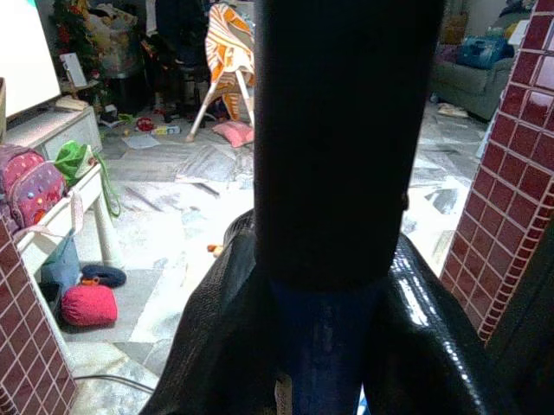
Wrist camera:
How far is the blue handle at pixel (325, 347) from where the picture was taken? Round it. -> Around 6 cm.
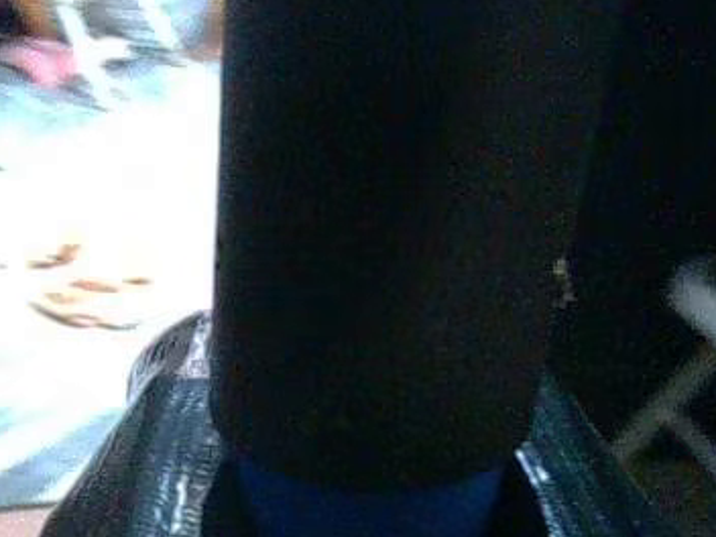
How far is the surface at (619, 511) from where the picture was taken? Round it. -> Around 6 cm.
